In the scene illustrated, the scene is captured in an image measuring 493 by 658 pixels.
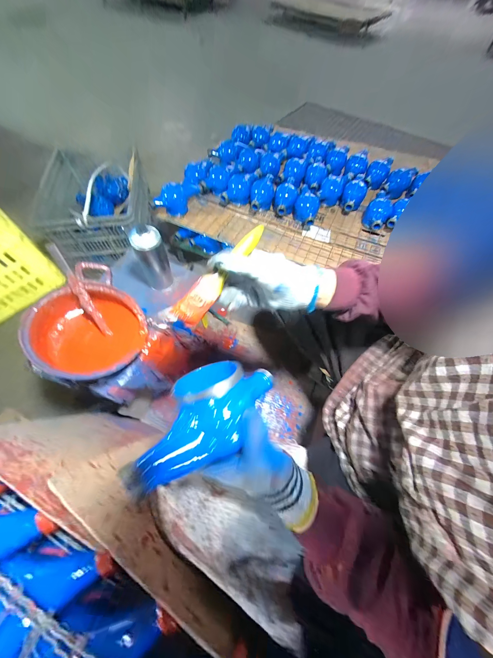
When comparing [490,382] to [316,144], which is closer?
[490,382]

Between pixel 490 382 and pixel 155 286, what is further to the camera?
pixel 155 286

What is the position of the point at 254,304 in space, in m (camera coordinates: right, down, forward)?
(0.012, -0.039, 0.364)

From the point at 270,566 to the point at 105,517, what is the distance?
0.210m

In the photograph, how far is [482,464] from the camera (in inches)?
7.22

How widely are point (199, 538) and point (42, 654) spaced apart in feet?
0.460

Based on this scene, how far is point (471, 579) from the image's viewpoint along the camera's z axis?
18.2cm

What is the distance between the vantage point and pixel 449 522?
194 millimetres

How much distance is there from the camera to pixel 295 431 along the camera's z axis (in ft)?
2.344

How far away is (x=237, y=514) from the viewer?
0.915ft

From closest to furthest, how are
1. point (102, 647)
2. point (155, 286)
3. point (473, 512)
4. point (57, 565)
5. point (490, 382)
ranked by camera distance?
point (473, 512) < point (490, 382) < point (102, 647) < point (57, 565) < point (155, 286)

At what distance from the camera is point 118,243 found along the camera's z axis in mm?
844

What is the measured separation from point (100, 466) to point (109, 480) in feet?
0.086

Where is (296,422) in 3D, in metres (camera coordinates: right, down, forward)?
(0.158, 0.297, 0.726)

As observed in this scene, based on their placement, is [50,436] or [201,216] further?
[201,216]

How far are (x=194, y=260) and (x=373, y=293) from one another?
0.839 meters

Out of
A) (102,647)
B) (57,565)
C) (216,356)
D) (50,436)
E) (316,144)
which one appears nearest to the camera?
(102,647)

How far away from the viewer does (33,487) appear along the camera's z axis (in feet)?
0.925

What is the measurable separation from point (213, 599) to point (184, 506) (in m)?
0.106

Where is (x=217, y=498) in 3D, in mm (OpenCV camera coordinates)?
(-36, 210, 282)

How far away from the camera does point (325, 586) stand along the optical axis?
8.97 inches

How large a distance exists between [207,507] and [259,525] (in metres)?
0.069

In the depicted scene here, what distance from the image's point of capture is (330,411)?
0.463 m
